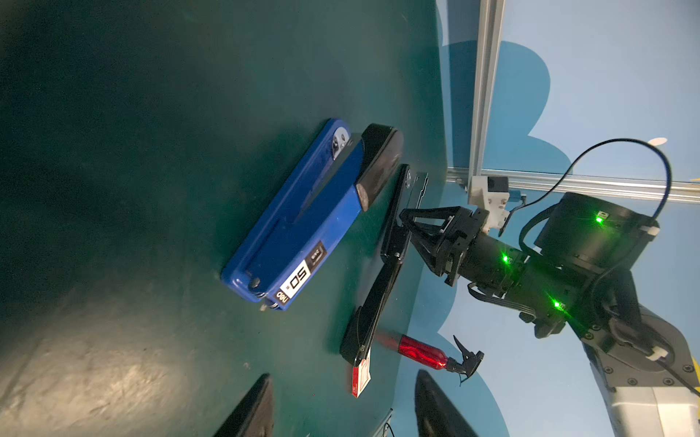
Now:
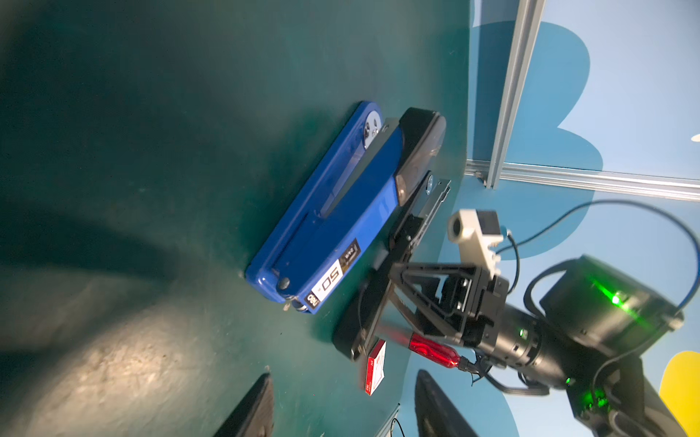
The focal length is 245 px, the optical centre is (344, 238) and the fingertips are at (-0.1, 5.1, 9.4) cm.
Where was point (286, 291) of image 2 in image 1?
[256, 289]
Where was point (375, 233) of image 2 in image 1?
[340, 236]
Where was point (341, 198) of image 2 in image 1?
[309, 205]
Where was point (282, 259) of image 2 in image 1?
[255, 261]
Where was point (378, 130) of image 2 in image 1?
[345, 143]
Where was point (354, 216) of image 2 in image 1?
[319, 220]
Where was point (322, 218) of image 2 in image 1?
[291, 224]
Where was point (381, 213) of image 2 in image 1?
[345, 218]
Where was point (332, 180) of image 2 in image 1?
[302, 190]
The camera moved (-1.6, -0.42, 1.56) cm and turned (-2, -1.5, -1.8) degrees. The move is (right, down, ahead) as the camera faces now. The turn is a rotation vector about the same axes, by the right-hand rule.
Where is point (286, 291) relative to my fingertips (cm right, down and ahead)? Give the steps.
Same point in image 1: (256, 289)
Lens distortion: small
Corrected for the turn = (256, 289) rotated by (2, 1.5, 1.8) degrees = (262, 277)
Shift in x = 262 − 286 = -24 px
Pixels from centre = 262 − 344 = -82 px
Depth = (focal length × move right − pixels from centre × move ahead) ÷ shift = (245 × (-1.6) − (-82) × 1.56) ÷ (-24) = (-392 − (-127.92)) ÷ (-24) = -264.08 ÷ (-24) = 11.0 cm
Right of the camera ≈ -2.6 cm
Down from the camera ≈ 2.2 cm
From the fingertips = (right, down, depth) − fingertips = (-2.6, 2.2, 11.0) − (-0.1, 5.1, 9.4) = (-2.5, -2.9, 1.6) cm
Would closing now pinch that exact spot? no
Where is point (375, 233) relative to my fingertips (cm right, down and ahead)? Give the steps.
Same point in image 1: (340, 236)
Lens distortion: small
Corrected for the turn = (340, 236) rotated by (2, 1.5, 1.8) degrees = (347, 227)
Shift in x = 347 − 375 = -28 px
Pixels from centre = 347 − 344 = 3 px
Depth = (focal length × move right − pixels from centre × move ahead) ÷ shift = (245 × (-1.6) − 3 × 1.56) ÷ (-28) = (-392 − 4.68) ÷ (-28) = -396.68 ÷ (-28) = 14.2 cm
Right of the camera = (x − centre x) × depth ÷ focal length = (375 − 344) × 14.2 ÷ 245 = 1.8 cm
Down from the camera = (y − centre y) × depth ÷ focal length = (233 − 238) × 14.2 ÷ 245 = -0.3 cm
From the fingertips = (right, down, depth) − fingertips = (1.8, -0.3, 14.2) − (-0.1, 5.1, 9.4) = (1.9, -5.4, 4.8) cm
Would closing now pinch that exact spot? no
